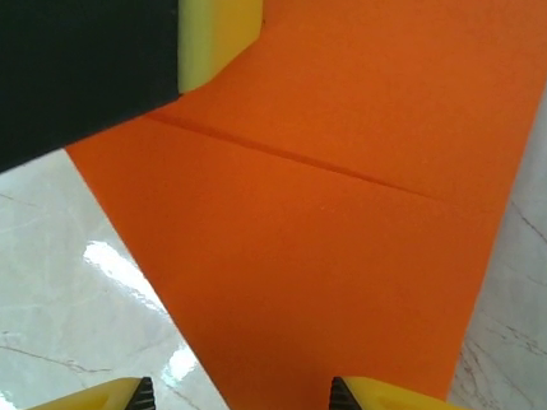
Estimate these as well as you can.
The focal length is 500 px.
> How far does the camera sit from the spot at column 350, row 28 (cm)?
Roughly 11.5 cm.
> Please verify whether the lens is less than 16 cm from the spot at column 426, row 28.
Yes.
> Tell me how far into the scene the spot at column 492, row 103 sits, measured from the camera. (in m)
Looks like 0.109 m.
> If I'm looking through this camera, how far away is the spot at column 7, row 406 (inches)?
Depth: 5.9 in.
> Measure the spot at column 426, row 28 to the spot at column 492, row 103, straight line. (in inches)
Around 0.8 in, point to point.
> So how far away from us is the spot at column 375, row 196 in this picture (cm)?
The spot at column 375, row 196 sits about 11.5 cm away.
